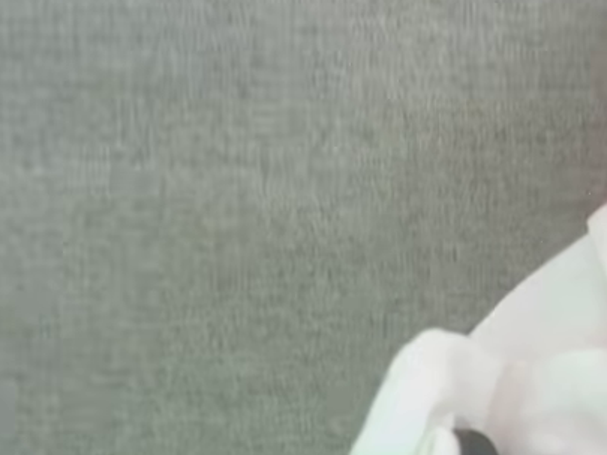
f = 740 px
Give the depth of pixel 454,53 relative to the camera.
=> 6.7 in
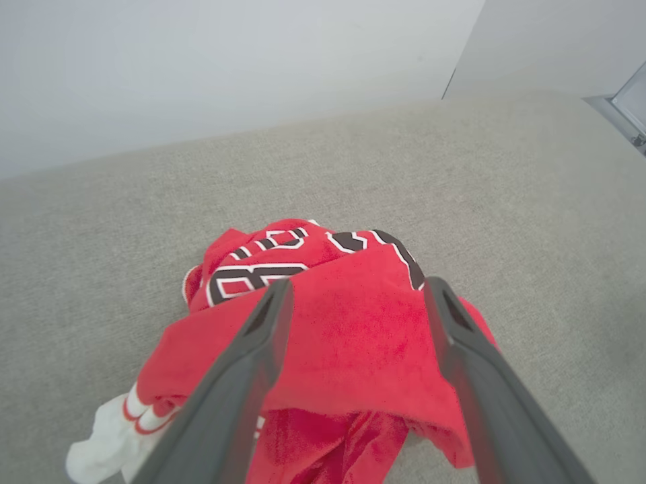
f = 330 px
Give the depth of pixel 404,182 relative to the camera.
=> 14.0 in
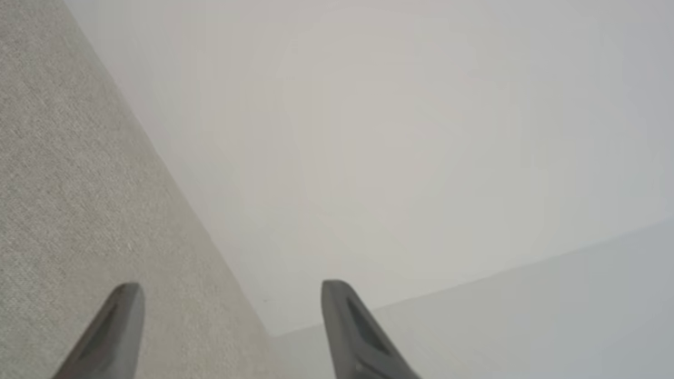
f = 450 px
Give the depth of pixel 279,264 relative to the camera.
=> 29.8 in
